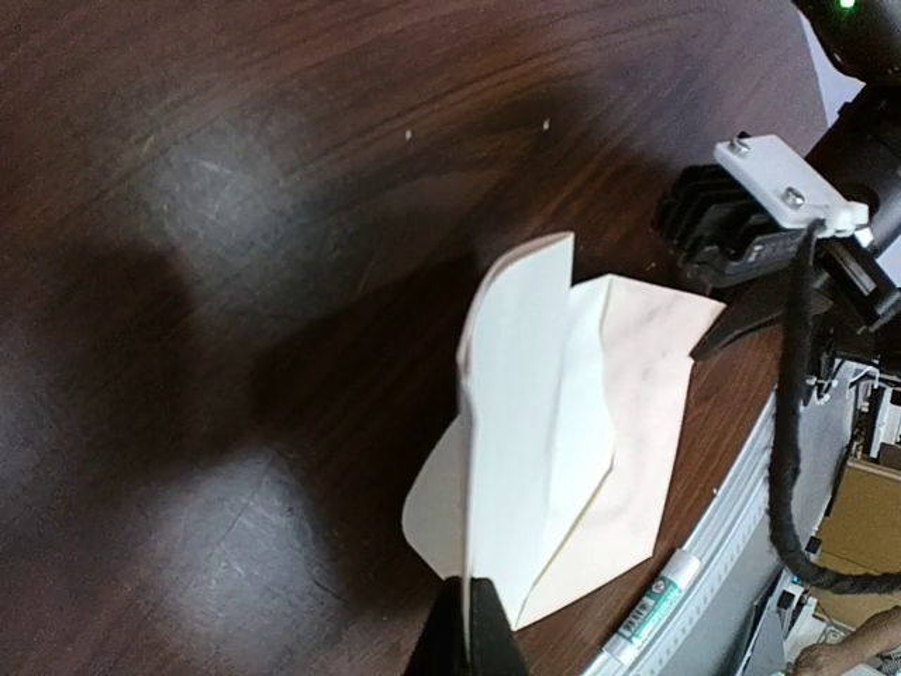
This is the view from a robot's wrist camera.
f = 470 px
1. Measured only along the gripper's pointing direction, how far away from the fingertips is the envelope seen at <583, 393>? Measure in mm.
roughly 94 mm
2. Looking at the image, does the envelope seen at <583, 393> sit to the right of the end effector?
yep
